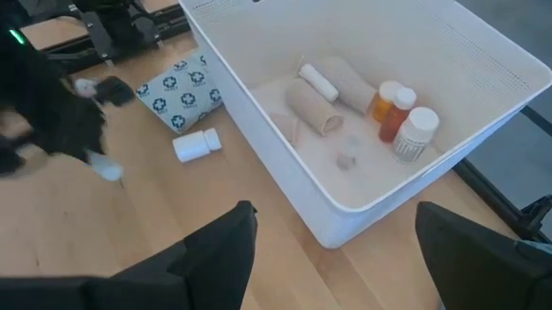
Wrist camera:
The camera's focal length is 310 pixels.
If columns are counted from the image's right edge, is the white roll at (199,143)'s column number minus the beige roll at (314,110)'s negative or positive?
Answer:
positive
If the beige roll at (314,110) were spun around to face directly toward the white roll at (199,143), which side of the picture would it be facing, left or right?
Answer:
left
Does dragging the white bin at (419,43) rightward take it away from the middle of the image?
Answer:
yes
